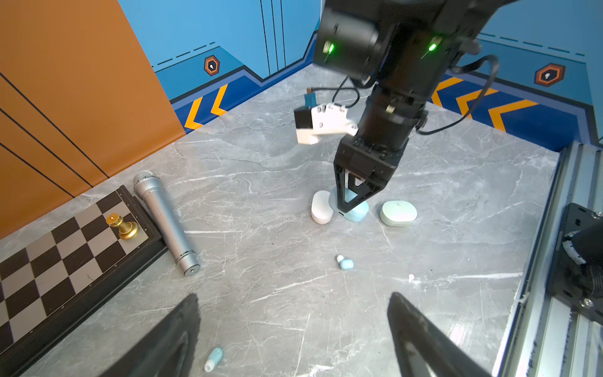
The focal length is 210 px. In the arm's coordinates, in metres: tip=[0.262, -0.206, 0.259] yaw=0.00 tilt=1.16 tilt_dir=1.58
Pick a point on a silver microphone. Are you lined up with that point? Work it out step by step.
Silver microphone: at (147, 183)
Where the gripper would land if lowered straight down: (298, 351)
Error right in the image: about -0.284 m
Error up in the image: about 0.246 m
Image right, in the arm's axes = (cos(yaw), sin(yaw)) = (cos(0.00), sin(0.00)) = (1.000, 0.000)
Image up, in the arm's axes = (-sin(yaw), cos(yaw)) = (0.000, 1.000)
Move = error right * image right + error up * image up = -0.284 * (1.000, 0.000) + 0.246 * (0.000, 1.000) = (-0.284, 0.246) m
Goal = tip + move = (0.262, -0.206) + (-0.284, 0.246) = (-0.022, 0.040) m
Length of the move = sqrt((-0.284)^2 + 0.246^2) = 0.376 m
Lined up (within 0.02 m)? 0.376 >= 0.02, so no
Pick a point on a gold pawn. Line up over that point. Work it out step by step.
Gold pawn: at (128, 226)
Where the gripper would land if lowered straight down: (298, 351)
Error right in the image: about -0.271 m
Error up in the image: about 0.154 m
Image right, in the arm's axes = (cos(yaw), sin(yaw)) = (cos(0.00), sin(0.00)) = (1.000, 0.000)
Image up, in the arm's axes = (-sin(yaw), cos(yaw)) = (0.000, 1.000)
Move = error right * image right + error up * image up = -0.271 * (1.000, 0.000) + 0.154 * (0.000, 1.000) = (-0.271, 0.154) m
Goal = tip + move = (0.262, -0.206) + (-0.271, 0.154) = (-0.009, -0.052) m
Length of the move = sqrt((-0.271)^2 + 0.154^2) = 0.312 m
Lined up already (within 0.02 m)? 0.312 >= 0.02, so no
